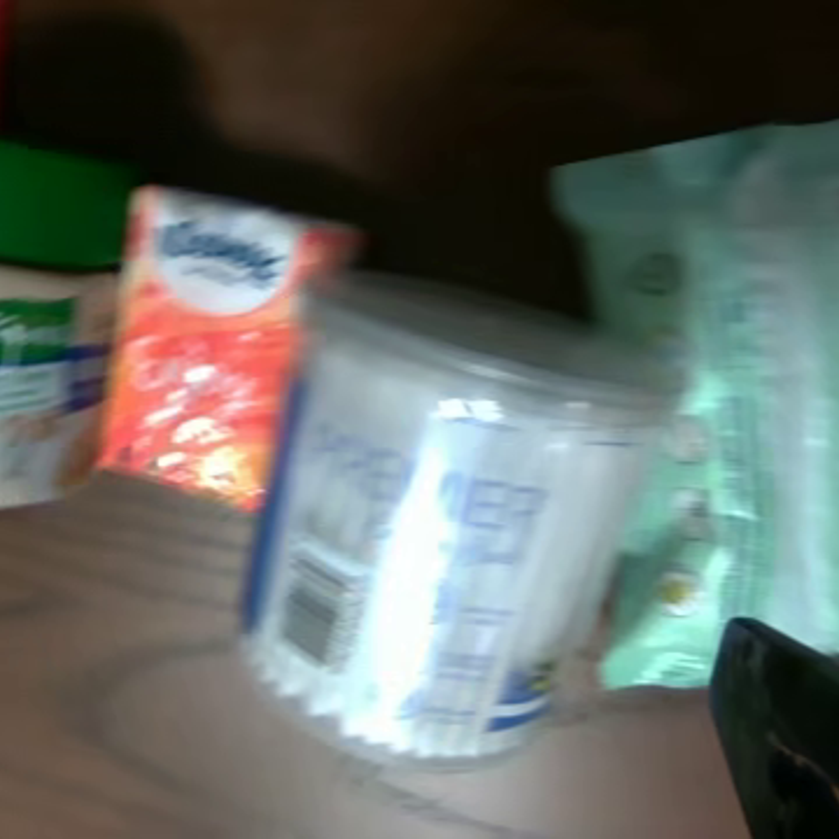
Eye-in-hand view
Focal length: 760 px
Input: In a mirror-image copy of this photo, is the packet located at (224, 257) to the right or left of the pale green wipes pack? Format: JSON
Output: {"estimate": "right"}
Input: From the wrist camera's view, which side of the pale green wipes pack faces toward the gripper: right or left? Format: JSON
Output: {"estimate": "left"}
